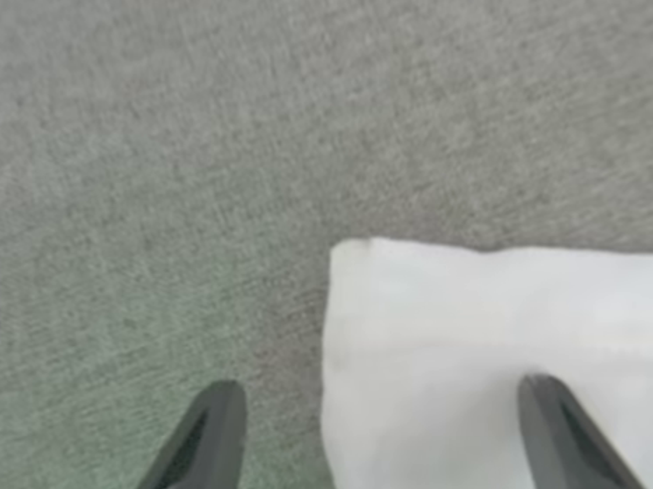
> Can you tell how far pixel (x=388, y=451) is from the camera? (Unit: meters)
I'd estimate 0.115 meters.
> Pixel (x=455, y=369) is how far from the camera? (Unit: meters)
I'd estimate 0.115 meters.
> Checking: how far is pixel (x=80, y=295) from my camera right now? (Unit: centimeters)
Pixel (x=80, y=295) sits about 12.8 centimeters away.
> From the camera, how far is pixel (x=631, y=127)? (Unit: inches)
4.9 inches, roughly.
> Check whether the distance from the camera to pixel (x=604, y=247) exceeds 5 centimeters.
yes
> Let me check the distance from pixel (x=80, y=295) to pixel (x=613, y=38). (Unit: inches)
It's about 4.3 inches.
